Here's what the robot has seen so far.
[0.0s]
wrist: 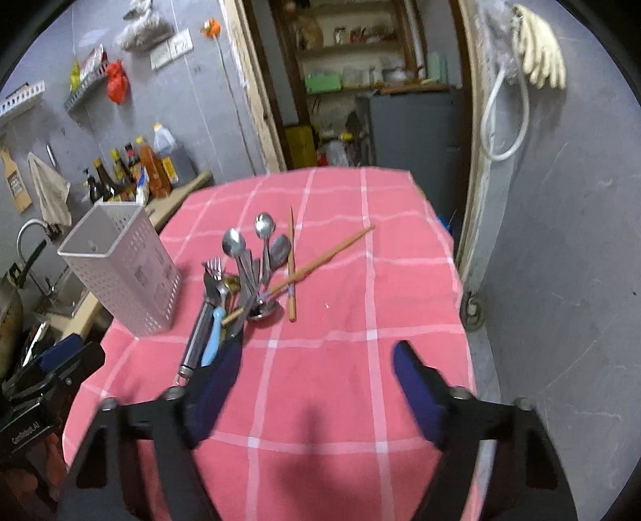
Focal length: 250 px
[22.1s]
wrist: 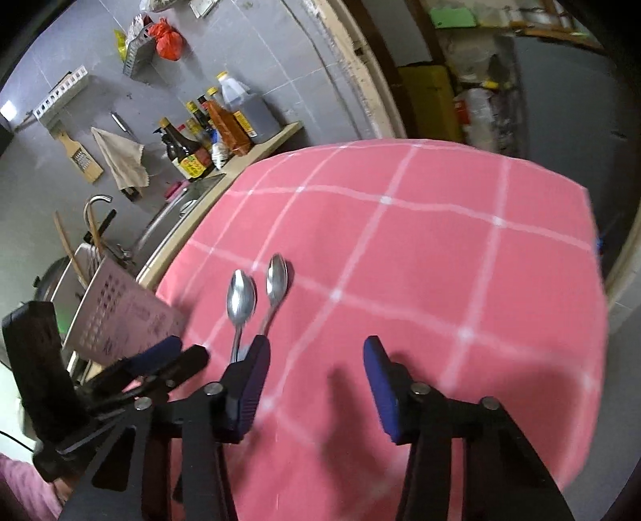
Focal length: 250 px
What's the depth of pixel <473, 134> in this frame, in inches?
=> 36.5
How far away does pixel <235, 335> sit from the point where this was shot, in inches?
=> 8.6
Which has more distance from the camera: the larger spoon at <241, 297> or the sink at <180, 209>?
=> sink
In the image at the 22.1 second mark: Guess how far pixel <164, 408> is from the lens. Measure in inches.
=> 2.7
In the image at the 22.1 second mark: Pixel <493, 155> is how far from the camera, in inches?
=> 7.2
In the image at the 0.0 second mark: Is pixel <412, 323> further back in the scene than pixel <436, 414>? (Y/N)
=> Y.
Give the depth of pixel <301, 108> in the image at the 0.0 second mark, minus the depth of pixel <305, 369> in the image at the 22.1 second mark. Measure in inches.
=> 51.1
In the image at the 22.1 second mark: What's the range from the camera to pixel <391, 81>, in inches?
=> 16.5
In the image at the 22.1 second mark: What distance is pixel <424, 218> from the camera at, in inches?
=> 7.3
